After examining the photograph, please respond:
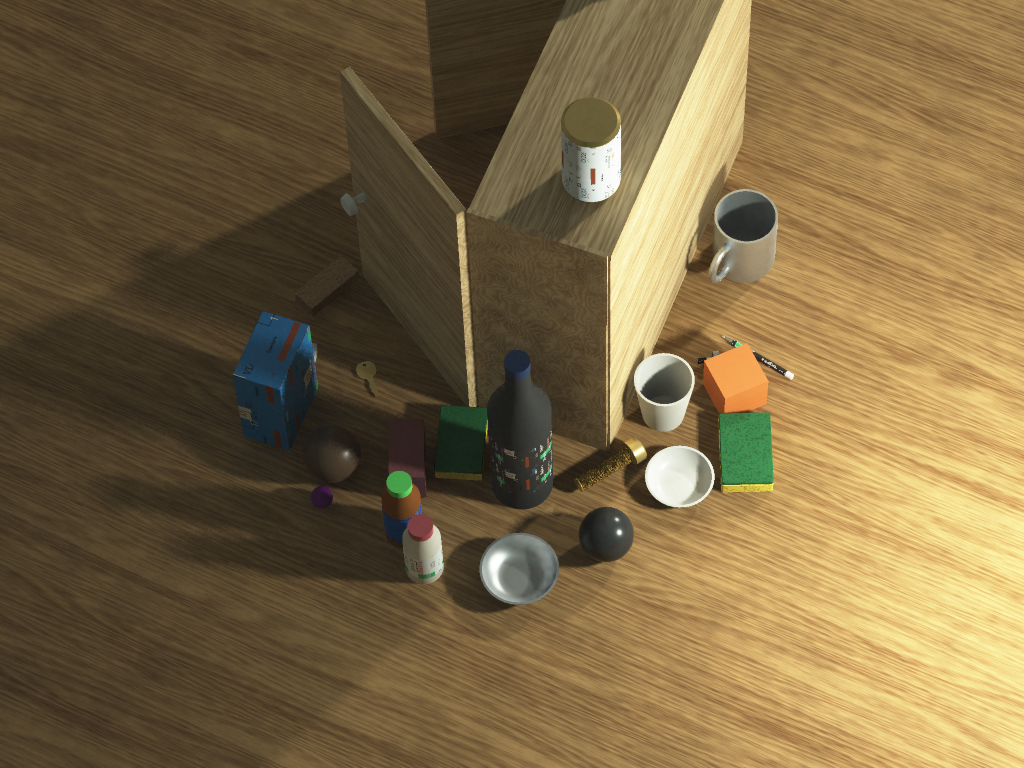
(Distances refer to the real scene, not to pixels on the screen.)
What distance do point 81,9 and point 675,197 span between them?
93.6 cm

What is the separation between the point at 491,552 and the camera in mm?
4264

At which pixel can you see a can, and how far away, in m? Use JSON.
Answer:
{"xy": [591, 149], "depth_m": 3.880}

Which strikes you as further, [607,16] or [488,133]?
[488,133]

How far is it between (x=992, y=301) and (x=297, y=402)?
881mm

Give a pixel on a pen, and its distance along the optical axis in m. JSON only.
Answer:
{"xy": [764, 360], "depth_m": 4.397}

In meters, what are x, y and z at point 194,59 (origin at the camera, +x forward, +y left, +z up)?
(4.643, 0.416, 0.425)

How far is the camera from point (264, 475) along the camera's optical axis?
4.343 m

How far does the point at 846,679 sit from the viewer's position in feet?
13.759

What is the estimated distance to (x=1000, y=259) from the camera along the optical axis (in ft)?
14.661

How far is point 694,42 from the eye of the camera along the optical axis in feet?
13.394

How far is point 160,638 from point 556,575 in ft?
1.574

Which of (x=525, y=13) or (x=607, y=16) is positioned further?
(x=525, y=13)

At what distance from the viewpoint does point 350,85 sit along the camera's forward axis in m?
4.065

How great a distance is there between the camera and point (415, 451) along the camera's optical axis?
429.3 cm

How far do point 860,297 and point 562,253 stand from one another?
60.8cm

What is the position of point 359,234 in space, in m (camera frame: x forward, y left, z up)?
(4.382, 0.189, 0.185)

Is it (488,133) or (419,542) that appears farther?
(488,133)

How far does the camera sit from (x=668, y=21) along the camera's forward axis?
409.8 centimetres
